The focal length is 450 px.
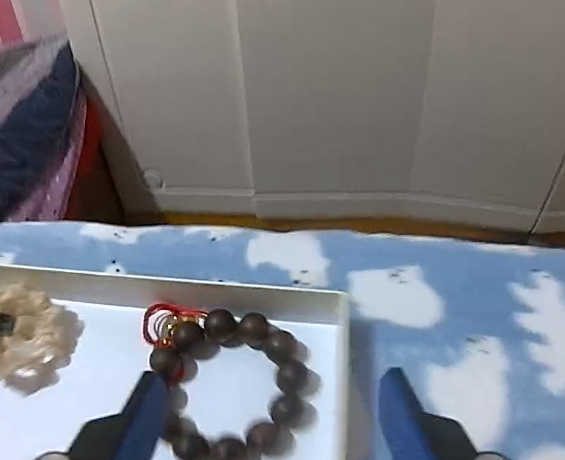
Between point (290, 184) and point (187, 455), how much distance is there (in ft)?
3.280

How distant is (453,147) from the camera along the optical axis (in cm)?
103.9

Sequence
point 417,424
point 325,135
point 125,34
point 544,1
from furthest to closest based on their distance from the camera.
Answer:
point 325,135, point 125,34, point 544,1, point 417,424

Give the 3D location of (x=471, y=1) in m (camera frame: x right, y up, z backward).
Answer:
(0.382, 0.466, -0.774)

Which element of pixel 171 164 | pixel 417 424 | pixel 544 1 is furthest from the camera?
pixel 171 164

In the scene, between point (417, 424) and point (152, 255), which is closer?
point (417, 424)

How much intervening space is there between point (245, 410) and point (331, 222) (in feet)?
3.393

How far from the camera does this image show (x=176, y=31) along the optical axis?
881 millimetres

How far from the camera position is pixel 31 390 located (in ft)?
0.783

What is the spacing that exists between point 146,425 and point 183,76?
974 millimetres

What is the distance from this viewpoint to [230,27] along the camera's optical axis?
0.871 m

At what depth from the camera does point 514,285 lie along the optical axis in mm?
284

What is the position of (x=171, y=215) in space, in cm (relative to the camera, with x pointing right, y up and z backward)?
(-31.9, 4.3, -127.5)

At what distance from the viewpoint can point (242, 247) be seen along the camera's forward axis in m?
0.312

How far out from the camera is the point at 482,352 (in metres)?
0.253

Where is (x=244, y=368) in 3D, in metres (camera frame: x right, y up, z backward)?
(-0.022, -0.080, -0.251)

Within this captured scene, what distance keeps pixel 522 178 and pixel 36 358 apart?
3.785ft

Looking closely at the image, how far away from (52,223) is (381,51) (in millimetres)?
776

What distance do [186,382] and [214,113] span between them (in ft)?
2.858

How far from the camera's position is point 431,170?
3.607 feet

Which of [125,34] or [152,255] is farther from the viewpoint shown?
[125,34]

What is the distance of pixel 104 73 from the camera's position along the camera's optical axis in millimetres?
958

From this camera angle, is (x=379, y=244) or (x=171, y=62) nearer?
(x=379, y=244)
